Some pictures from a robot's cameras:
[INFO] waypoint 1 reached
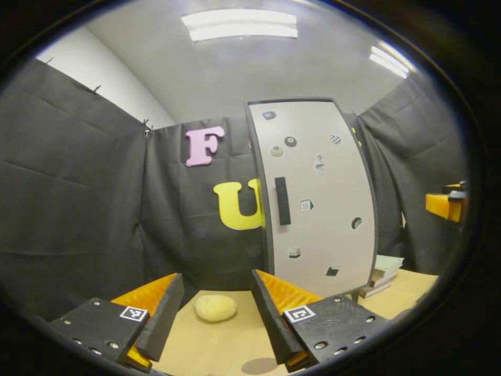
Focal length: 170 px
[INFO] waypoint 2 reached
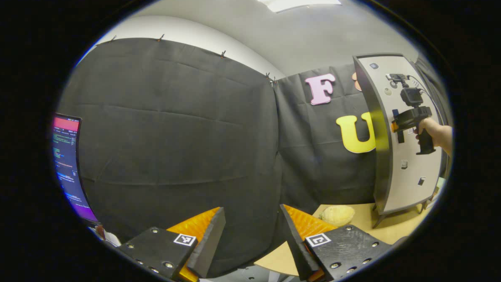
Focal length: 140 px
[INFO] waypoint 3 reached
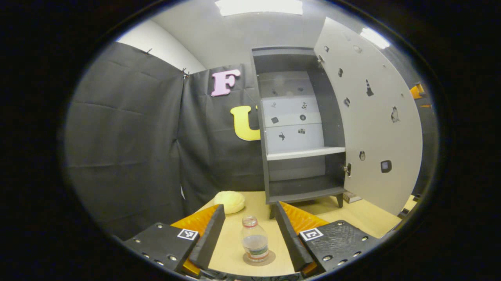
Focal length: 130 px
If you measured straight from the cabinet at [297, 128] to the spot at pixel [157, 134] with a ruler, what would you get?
About 41.8 in.

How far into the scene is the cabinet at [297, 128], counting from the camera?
About 29.6 in.

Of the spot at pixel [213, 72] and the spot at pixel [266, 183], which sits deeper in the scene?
The spot at pixel [213, 72].

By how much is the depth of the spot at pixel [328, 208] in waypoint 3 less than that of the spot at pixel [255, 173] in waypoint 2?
18.3 in.

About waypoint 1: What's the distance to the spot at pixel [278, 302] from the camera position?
About 3.5 in.

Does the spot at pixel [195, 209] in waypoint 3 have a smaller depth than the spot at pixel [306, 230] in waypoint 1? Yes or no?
No.

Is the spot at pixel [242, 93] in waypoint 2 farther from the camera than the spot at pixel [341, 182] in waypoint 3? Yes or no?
Yes.

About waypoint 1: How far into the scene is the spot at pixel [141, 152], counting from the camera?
About 42.1 in.

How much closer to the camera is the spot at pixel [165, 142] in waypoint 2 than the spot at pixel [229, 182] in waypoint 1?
19.6 in.

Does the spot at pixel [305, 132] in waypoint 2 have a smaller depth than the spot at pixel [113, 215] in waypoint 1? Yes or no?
No.

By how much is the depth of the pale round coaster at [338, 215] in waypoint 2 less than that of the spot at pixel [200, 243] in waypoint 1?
17.1 in.

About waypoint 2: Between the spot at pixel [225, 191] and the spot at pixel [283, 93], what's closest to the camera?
The spot at pixel [225, 191].

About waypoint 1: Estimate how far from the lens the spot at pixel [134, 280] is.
About 27.1 in.

